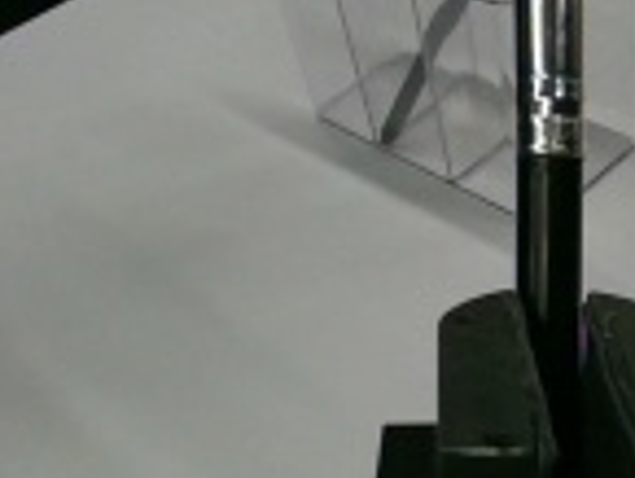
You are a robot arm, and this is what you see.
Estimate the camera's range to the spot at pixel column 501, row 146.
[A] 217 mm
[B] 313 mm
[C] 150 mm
[B] 313 mm
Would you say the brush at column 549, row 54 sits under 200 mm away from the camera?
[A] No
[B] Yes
[B] Yes
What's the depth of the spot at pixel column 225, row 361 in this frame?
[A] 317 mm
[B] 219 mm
[A] 317 mm
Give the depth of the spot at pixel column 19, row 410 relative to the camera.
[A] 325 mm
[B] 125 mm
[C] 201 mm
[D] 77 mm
[A] 325 mm
